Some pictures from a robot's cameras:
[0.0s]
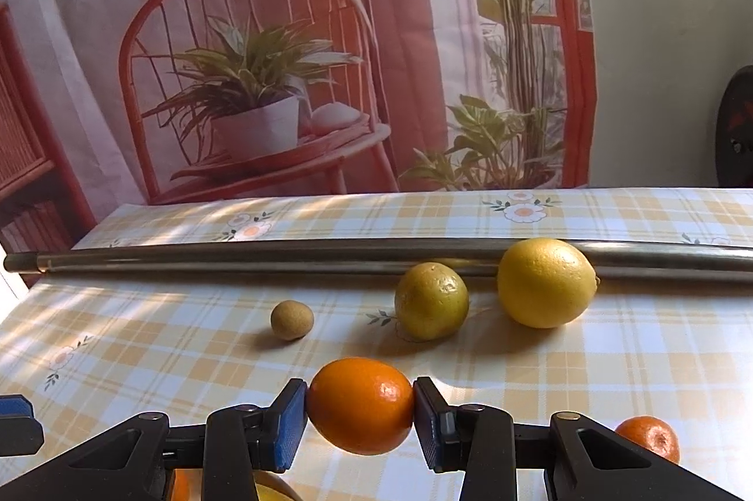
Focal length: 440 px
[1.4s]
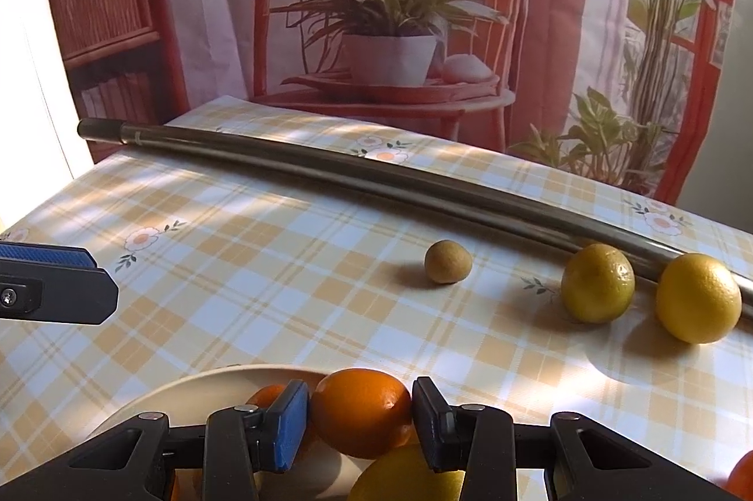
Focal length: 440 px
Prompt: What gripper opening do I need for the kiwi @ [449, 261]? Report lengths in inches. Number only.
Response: 1.2

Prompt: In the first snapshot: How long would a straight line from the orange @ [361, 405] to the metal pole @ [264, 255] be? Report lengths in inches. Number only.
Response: 9.7

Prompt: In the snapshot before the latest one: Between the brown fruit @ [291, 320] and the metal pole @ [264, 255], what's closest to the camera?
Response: brown fruit

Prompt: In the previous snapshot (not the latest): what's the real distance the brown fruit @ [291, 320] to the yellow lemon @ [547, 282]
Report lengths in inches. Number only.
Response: 6.4

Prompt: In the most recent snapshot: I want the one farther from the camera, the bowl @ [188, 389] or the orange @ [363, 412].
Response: bowl

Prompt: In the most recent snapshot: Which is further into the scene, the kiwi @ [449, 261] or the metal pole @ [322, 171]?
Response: metal pole

